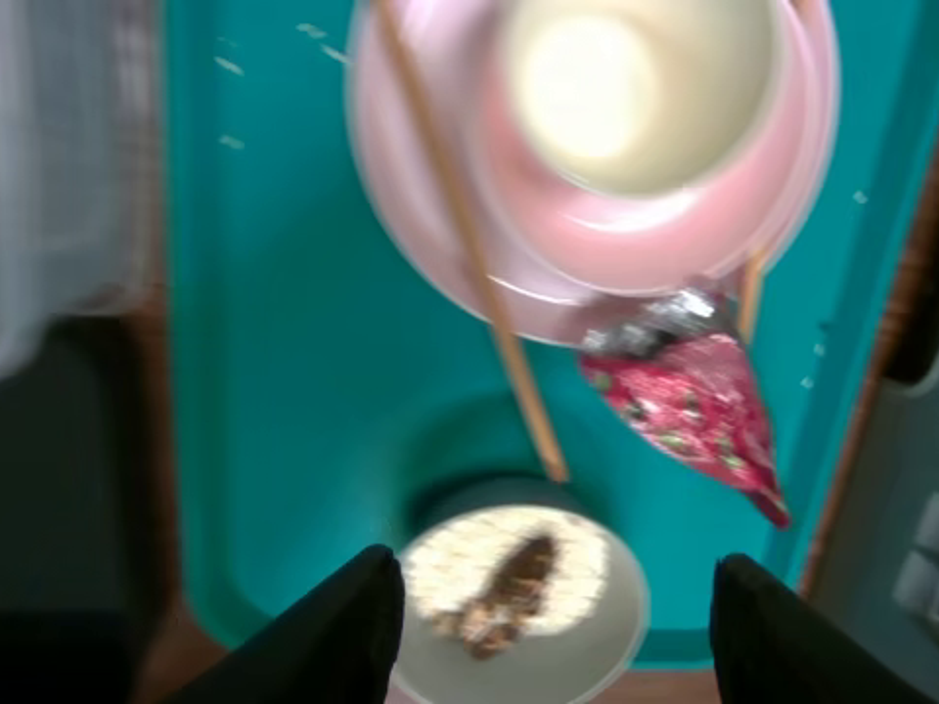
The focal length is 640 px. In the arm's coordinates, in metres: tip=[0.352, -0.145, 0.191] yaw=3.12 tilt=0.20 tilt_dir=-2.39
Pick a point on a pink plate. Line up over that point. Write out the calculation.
Pink plate: at (554, 304)
Where the gripper would land: (496, 310)
Offset right in the image ≈ 0.026 m
Offset up in the image ≈ -0.002 m
Image right, in the arm's axes = (cos(yaw), sin(yaw)) = (cos(3.12), sin(3.12)) = (-1.000, 0.022)
Image up, in the arm's axes = (-sin(yaw), cos(yaw)) = (-0.022, -1.000)
Move = offset right * image right + offset up * image up = 0.026 * (-1.000, 0.022) + (-0.002) * (-0.022, -1.000) = (-0.026, 0.003) m
Goal = tip + move = (0.352, -0.145) + (-0.026, 0.003) = (0.326, -0.142) m
Length of the move = sqrt((-0.026)^2 + 0.003^2) = 0.026 m
Lined up before moving (within 0.02 m)? 0.026 >= 0.02, so no
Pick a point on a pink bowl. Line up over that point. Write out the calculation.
Pink bowl: at (625, 245)
Where the gripper would land: (496, 310)
Offset right in the image ≈ 0.044 m
Offset up in the image ≈ 0.029 m
Image right, in the arm's axes = (cos(yaw), sin(yaw)) = (cos(3.12), sin(3.12)) = (-1.000, 0.022)
Image up, in the arm's axes = (-sin(yaw), cos(yaw)) = (-0.022, -1.000)
Move = offset right * image right + offset up * image up = 0.044 * (-1.000, 0.022) + 0.029 * (-0.022, -1.000) = (-0.045, -0.028) m
Goal = tip + move = (0.352, -0.145) + (-0.045, -0.028) = (0.307, -0.173) m
Length of the move = sqrt((-0.045)^2 + (-0.028)^2) = 0.053 m
Lined up before moving (within 0.02 m)? 0.053 >= 0.02, so no
